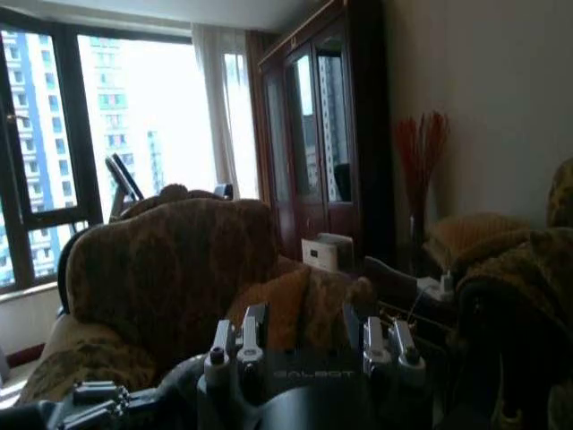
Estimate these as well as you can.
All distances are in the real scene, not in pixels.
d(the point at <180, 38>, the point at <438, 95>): 2.86 m
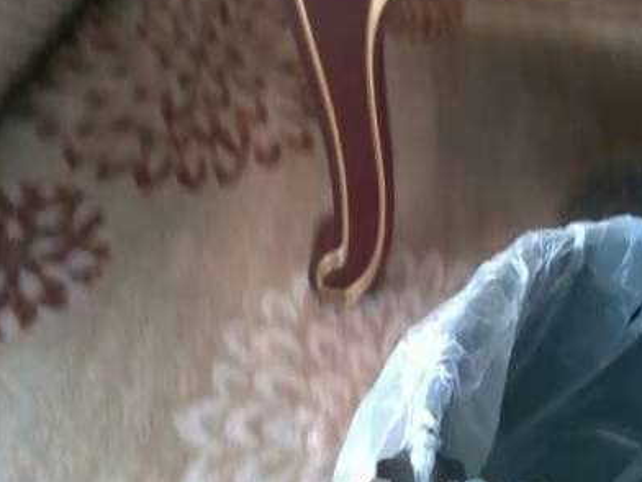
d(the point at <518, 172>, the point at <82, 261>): 0.66 m
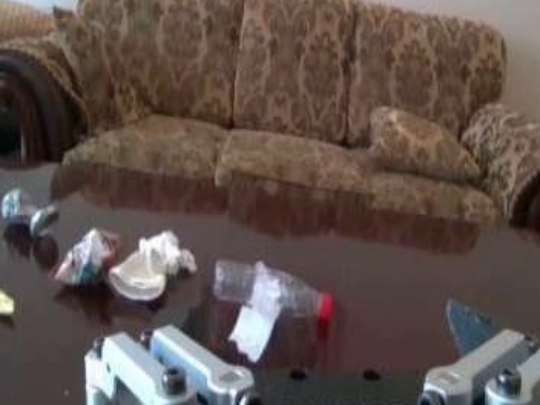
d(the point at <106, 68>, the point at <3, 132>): 0.40 m
